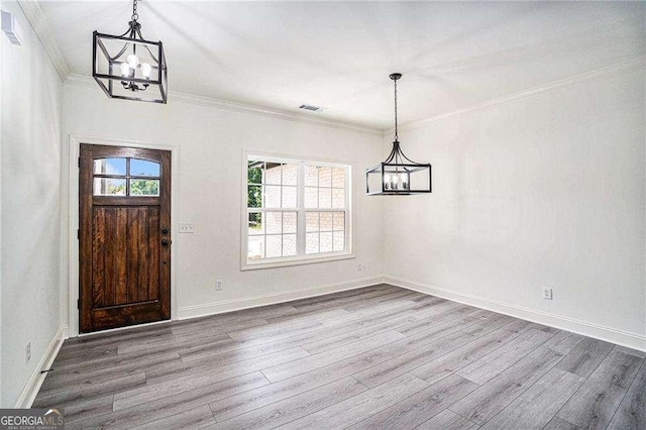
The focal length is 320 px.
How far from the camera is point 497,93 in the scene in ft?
13.3

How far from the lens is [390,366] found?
2830mm

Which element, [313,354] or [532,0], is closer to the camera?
[532,0]

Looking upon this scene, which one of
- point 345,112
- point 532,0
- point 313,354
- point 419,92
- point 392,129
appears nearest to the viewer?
point 532,0

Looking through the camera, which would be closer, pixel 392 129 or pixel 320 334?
pixel 320 334

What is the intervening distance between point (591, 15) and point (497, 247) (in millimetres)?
2741

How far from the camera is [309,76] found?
3.53 metres

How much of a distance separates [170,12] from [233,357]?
290 centimetres

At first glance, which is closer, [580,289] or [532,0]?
[532,0]

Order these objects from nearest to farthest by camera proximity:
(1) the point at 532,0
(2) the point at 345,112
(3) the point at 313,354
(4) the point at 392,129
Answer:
(1) the point at 532,0
(3) the point at 313,354
(2) the point at 345,112
(4) the point at 392,129

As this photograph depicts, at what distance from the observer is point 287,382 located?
8.50 ft

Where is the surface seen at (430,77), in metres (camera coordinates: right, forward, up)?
(1.19, 3.57, 1.53)

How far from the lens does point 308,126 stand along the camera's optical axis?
200 inches

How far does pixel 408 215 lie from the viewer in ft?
18.3

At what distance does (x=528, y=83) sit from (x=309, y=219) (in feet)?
11.2

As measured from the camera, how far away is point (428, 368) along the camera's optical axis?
9.17 ft

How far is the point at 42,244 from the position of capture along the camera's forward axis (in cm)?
272

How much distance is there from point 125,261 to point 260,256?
1.72 m

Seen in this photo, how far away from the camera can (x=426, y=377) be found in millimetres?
2662

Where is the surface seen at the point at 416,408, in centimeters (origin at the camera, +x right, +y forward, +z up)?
(65, 225, -135)

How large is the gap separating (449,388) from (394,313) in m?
1.75

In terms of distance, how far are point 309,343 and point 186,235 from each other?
2046 millimetres

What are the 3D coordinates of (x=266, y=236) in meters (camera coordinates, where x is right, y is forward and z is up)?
(-0.84, 4.81, -0.32)
